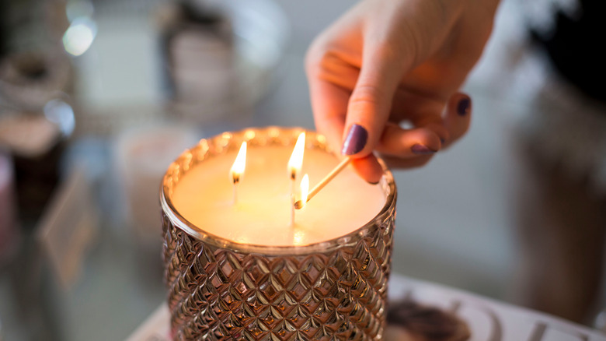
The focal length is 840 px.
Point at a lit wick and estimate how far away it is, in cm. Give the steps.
Location: (295, 168)
Opposite edges: (290, 224), (301, 132)
Span in the image = sqrt((301 - 290)**2 + (224 - 132)**2) = 93 px
True span ~ 4.1 cm
Depth = focal length * true span / span in the image = 840 * 4.1 / 93 = 37.0 cm
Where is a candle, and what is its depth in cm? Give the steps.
Location: (275, 198)
Opposite edges: (172, 195), (384, 203)
Span in the image = sqrt((384 - 172)**2 + (203 - 195)**2) = 212 px
True span ~ 9.4 cm
Depth = focal length * true span / span in the image = 840 * 9.4 / 212 = 37.2 cm
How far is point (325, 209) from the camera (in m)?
0.368
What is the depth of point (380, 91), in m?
0.392
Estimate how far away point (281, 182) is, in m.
0.396
